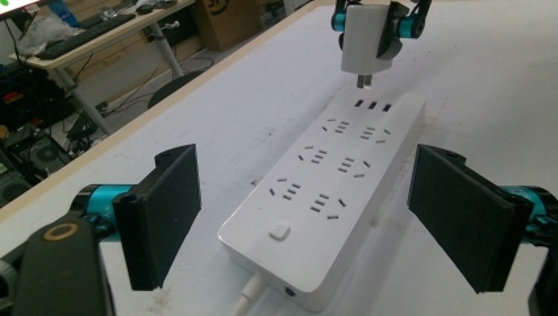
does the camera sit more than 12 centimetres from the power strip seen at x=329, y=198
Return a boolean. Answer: true
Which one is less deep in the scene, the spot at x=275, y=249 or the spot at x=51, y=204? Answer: spot at x=275, y=249
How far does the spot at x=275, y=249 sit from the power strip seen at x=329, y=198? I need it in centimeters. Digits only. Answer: 5.4
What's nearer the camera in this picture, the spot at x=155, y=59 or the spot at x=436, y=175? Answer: spot at x=436, y=175
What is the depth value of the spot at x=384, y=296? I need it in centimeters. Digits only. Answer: 17.9
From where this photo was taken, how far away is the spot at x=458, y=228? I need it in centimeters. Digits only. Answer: 8.0
